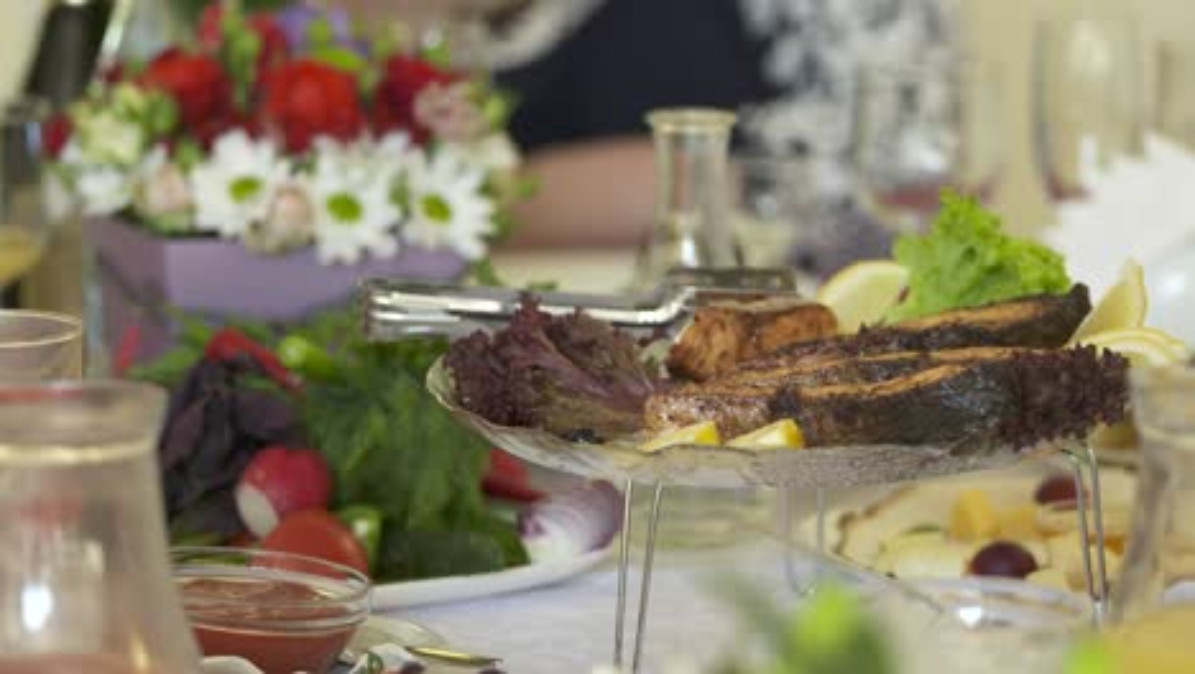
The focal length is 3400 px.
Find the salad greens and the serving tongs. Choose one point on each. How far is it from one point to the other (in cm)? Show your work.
Salad greens: pixel (351, 435), depth ≈ 167.7 cm
Serving tongs: pixel (616, 310), depth ≈ 161.9 cm
Offset across the image ≈ 14.4 cm
Depth offset = 167.7 − 161.9 = 5.8 cm
Straight-line distance = √(offset across the image² + depth offset²) = √(14.4² + 5.8²) = 15.5 cm
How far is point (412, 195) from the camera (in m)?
2.158
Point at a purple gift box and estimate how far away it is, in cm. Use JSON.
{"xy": [223, 282], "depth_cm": 212.9}
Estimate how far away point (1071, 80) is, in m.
2.901
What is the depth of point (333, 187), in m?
2.115
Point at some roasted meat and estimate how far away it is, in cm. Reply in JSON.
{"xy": [923, 399], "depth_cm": 139.5}
